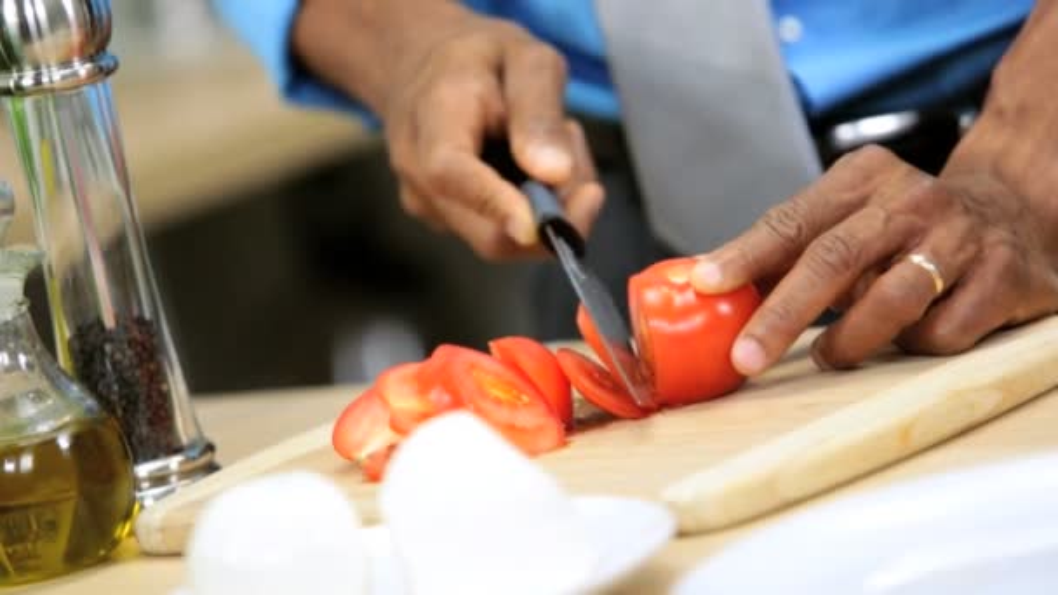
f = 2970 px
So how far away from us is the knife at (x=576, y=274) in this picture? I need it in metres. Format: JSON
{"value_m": 1.377}

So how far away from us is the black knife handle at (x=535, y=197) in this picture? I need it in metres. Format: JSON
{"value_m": 1.471}

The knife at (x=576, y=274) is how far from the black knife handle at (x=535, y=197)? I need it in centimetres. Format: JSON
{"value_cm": 10.4}

